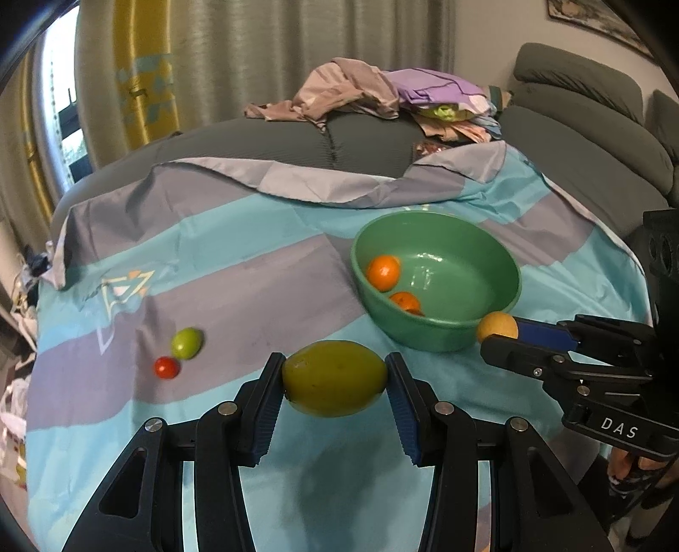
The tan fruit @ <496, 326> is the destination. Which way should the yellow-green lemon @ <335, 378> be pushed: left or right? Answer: right
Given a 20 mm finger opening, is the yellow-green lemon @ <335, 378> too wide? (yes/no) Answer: yes
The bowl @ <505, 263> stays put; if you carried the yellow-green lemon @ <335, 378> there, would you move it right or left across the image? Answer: right
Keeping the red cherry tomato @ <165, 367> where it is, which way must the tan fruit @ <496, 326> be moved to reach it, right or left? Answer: left
